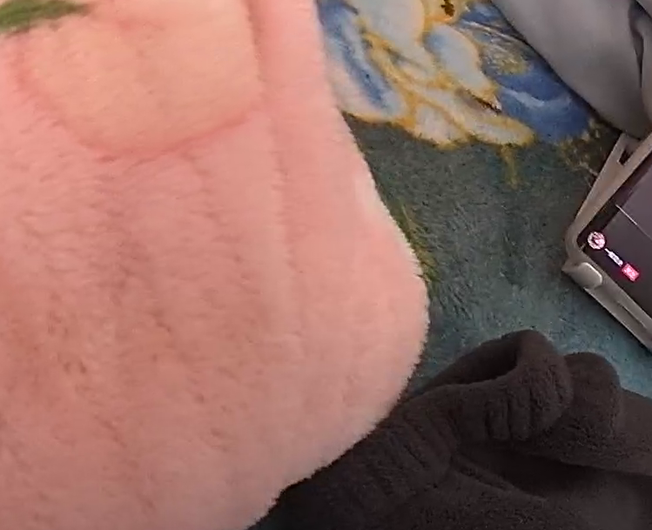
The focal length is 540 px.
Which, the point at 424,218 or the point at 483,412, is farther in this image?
the point at 424,218

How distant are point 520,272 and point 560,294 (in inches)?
0.60

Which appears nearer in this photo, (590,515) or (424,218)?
(590,515)

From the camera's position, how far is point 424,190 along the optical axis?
0.569 ft

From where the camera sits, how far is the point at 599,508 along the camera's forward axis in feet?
0.35

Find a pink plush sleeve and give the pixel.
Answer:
(30, 230)

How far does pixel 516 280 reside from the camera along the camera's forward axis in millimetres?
163

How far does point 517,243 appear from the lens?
0.562 ft

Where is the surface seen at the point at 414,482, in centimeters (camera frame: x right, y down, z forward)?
(1.7, 4.3, 10.0)

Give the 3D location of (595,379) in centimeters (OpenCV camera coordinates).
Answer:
(6.1, 2.5, 11.0)

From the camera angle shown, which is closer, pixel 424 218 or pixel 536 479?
pixel 536 479

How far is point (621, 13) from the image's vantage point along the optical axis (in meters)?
0.18

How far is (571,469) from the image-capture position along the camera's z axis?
109 mm

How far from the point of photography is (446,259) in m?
0.16

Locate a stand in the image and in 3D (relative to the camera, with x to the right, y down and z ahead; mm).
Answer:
[635,320], at (99, 15, 153)

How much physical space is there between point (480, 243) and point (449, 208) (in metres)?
0.01

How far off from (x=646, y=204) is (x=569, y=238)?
0.03 metres

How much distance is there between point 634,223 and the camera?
14.8 centimetres

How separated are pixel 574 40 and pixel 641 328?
12.8 centimetres
